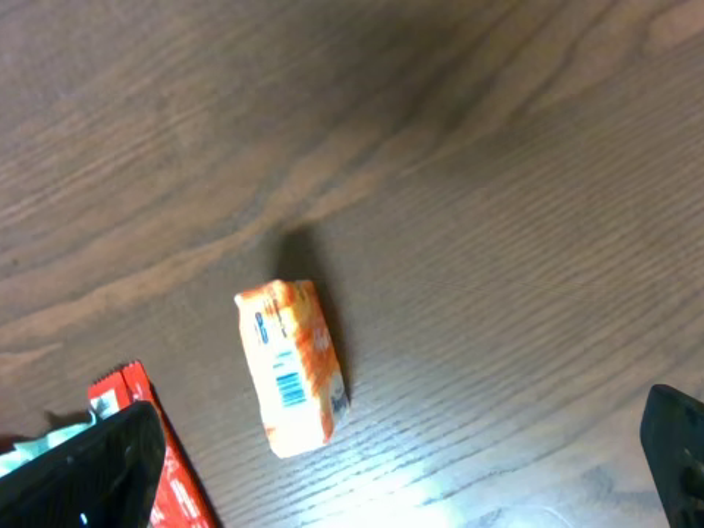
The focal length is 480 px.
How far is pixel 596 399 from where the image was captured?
0.23 m

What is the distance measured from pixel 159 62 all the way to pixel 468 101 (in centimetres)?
17.8

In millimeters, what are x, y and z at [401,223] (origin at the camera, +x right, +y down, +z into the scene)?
(27, -22, 255)

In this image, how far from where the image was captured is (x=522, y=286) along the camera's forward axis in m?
0.24

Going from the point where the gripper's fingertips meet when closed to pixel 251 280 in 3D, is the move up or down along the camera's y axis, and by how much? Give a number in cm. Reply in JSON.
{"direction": "up", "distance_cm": 2.5}

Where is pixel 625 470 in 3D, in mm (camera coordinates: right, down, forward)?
(140, 106, 231)

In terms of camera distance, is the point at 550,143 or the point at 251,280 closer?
the point at 550,143

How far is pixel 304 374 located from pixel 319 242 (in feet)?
0.26

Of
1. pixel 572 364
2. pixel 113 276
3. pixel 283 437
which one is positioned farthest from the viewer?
pixel 113 276

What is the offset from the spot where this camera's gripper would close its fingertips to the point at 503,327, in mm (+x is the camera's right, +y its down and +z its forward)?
(72, -1, 149)

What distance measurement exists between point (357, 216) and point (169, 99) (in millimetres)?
129

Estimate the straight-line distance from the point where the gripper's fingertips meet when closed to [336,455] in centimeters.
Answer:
17.7

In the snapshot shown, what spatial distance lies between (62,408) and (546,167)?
0.989 feet

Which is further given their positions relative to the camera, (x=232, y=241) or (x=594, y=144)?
(x=232, y=241)

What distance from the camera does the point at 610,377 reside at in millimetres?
234

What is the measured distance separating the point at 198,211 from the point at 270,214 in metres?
0.04

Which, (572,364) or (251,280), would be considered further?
(251,280)

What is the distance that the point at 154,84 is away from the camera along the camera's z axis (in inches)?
11.10

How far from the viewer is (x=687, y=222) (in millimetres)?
229

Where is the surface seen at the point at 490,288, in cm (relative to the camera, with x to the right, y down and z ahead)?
(7.3, 1.3, 24.6)

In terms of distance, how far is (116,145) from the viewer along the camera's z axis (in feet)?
0.93

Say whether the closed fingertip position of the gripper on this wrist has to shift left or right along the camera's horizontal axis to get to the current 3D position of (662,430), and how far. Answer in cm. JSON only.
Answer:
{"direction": "right", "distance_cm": 5.0}

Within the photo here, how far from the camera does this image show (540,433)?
0.24 meters

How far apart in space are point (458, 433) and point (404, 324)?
0.06 m

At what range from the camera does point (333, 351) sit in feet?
0.82

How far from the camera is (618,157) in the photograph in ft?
0.78

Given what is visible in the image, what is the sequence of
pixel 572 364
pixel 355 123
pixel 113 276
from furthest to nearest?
pixel 113 276 > pixel 355 123 > pixel 572 364
